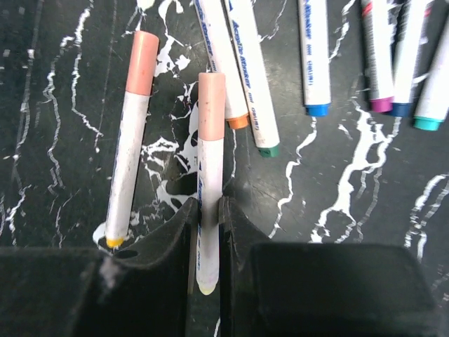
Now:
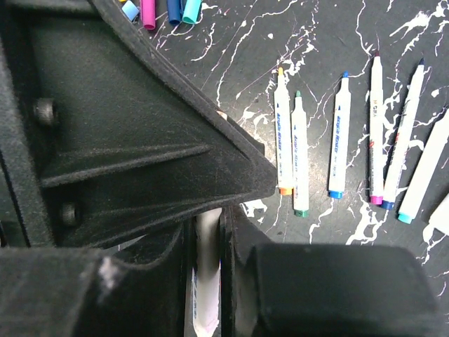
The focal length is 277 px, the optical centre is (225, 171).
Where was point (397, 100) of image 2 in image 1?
out of view
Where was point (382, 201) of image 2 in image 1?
[393, 105]
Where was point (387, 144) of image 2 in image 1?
[394, 3]
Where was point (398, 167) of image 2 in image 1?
[414, 42]
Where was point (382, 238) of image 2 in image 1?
[393, 160]
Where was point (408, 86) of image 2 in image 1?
out of view
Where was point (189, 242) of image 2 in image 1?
on the gripper
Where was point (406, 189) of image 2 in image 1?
[425, 77]
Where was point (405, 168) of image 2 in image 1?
[425, 40]
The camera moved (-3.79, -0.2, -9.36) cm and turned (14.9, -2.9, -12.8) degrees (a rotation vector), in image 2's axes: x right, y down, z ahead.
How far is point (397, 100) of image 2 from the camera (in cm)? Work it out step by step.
In image 1: out of view, so can't triangulate
Depth ≈ 24.4 cm
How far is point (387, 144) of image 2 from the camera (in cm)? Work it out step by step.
In image 1: (394, 3)
Lens distortion: small
With the camera's turn undone = (394, 3) rotated by (-14.9, 2.9, 12.8) degrees = (420, 124)
Shift in x = 420 - 387 = 33 px
Pixels from centre = 420 - 225 = 195 px
Depth = (focal length × move right - pixels from centre × move ahead) / shift = (277 × (-3.79) - 195 × (-9.36)) / 33 = (-1049.83 - (-1825.2)) / 33 = 775.37 / 33 = 23.5 cm
